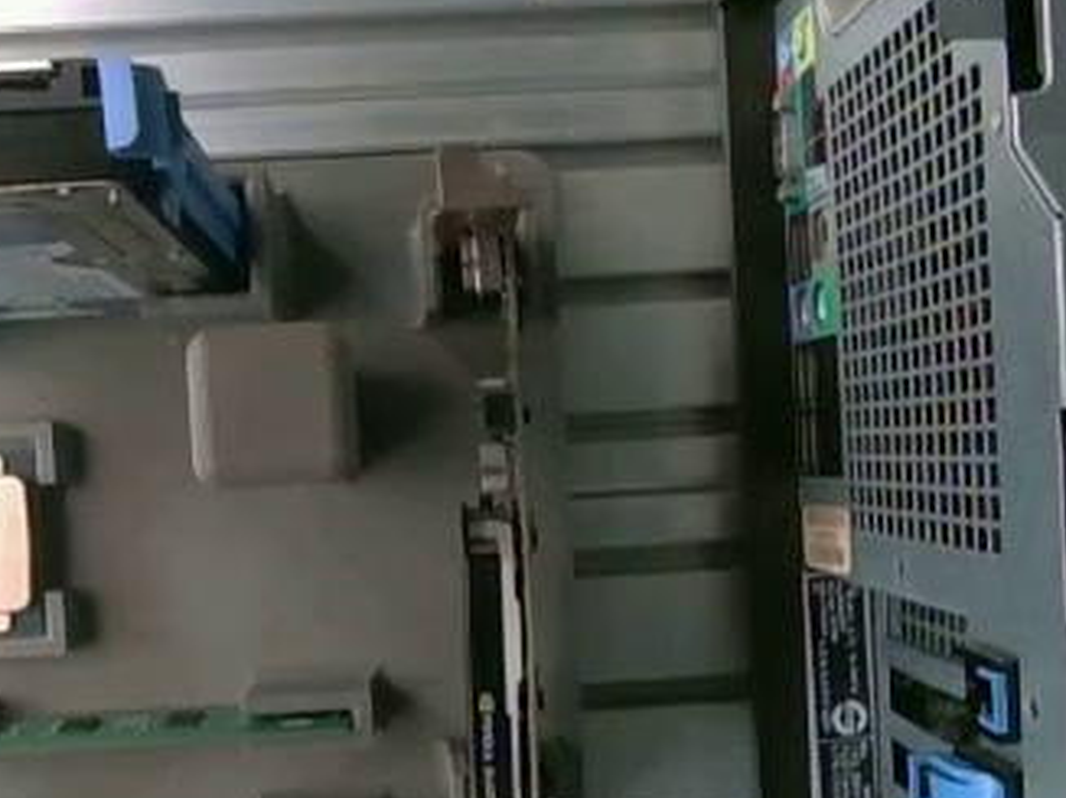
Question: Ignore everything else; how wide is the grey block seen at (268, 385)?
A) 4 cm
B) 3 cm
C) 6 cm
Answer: B

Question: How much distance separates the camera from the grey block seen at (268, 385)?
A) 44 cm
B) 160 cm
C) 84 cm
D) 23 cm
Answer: D

